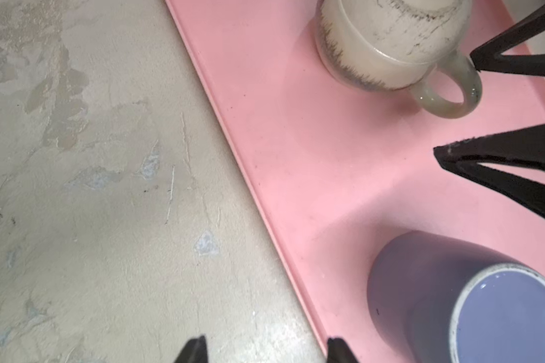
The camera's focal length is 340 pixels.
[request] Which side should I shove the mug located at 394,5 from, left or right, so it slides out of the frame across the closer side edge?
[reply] left
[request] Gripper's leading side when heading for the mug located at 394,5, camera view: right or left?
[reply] right
